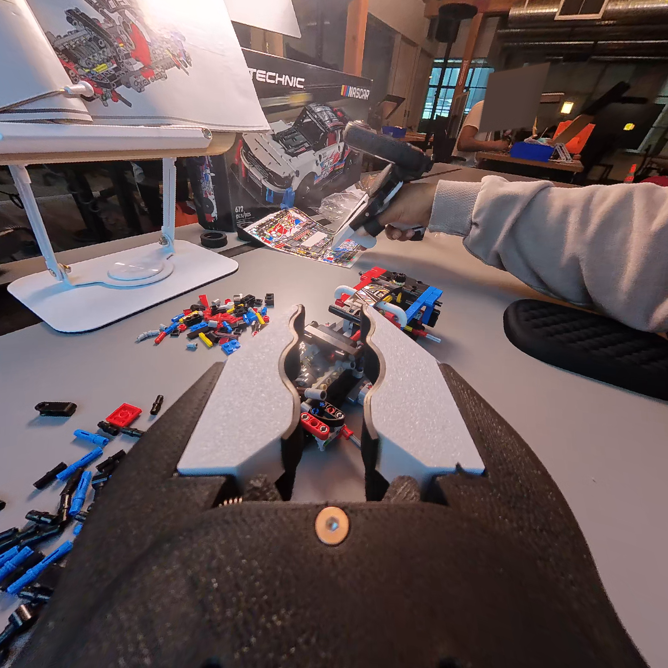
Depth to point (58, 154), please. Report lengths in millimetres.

237

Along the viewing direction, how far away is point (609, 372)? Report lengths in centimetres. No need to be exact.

29

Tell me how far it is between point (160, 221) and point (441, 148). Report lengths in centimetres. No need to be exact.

261

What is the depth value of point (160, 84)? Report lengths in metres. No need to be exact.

0.29

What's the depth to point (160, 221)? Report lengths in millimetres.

2291

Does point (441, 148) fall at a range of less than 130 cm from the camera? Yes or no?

no

